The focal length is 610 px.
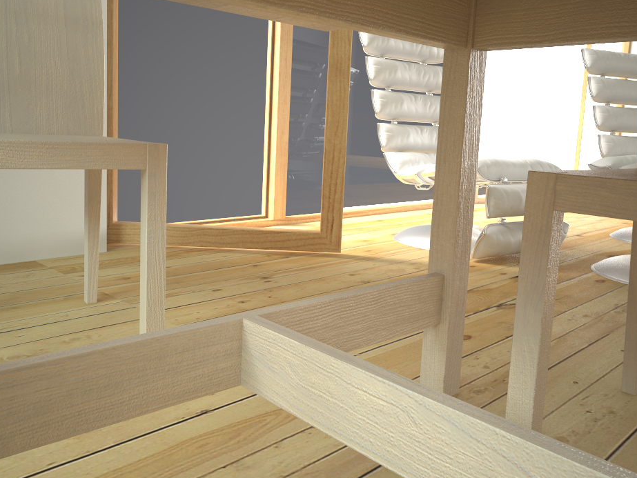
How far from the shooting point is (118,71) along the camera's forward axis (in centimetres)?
221

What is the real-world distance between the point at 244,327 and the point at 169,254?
1.50m

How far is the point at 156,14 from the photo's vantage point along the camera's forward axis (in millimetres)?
2176

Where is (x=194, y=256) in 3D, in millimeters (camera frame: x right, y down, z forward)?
(-449, 64, 2214)

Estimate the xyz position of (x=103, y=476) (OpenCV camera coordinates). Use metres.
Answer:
(-0.29, 0.32, 0.85)

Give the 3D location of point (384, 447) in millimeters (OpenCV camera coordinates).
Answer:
(67, 213, 637)

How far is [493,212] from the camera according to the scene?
228cm

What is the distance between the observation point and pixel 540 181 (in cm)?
83

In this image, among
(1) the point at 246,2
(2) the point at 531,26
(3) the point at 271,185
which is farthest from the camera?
(3) the point at 271,185

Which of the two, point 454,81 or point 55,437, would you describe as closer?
point 55,437

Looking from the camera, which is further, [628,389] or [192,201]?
[192,201]

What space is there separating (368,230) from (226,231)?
886mm

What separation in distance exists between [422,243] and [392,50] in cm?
95

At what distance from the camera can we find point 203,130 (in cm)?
226

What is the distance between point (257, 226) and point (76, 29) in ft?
3.51

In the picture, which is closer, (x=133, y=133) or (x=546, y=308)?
(x=546, y=308)

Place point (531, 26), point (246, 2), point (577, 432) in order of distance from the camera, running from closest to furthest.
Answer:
point (246, 2)
point (531, 26)
point (577, 432)

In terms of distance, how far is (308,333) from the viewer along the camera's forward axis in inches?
34.9

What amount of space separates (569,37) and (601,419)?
656mm

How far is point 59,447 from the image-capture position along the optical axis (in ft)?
2.99

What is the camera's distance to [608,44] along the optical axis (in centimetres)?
577

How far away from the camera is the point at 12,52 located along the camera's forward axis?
1.35m

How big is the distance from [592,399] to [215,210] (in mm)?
1512
